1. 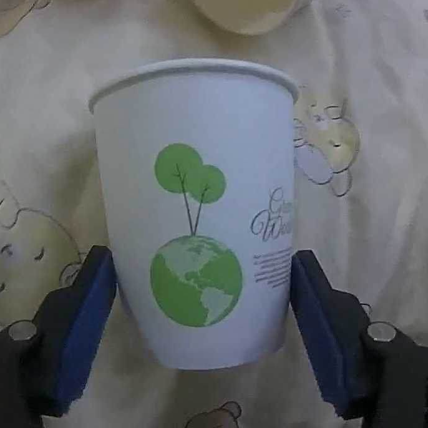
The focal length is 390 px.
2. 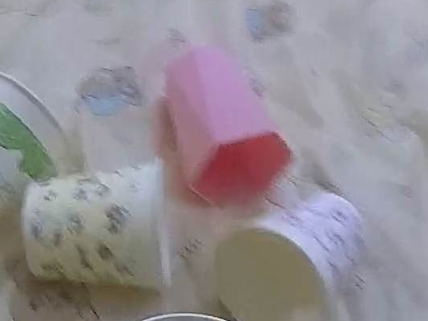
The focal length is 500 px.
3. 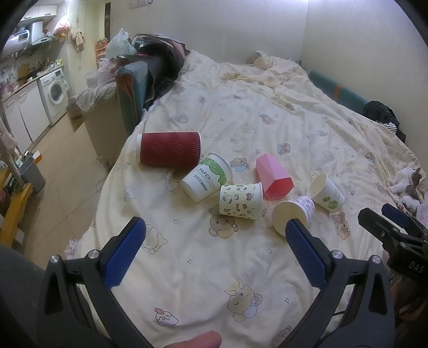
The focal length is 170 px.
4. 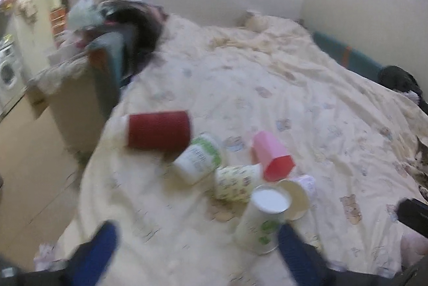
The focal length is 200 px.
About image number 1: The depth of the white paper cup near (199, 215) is 93 mm.
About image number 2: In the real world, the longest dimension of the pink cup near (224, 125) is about 111 mm.
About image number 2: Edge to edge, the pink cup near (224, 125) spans 65 mm.
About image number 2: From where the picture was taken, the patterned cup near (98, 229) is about 235 mm away.
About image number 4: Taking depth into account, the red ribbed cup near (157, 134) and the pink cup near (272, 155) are 209 mm apart.
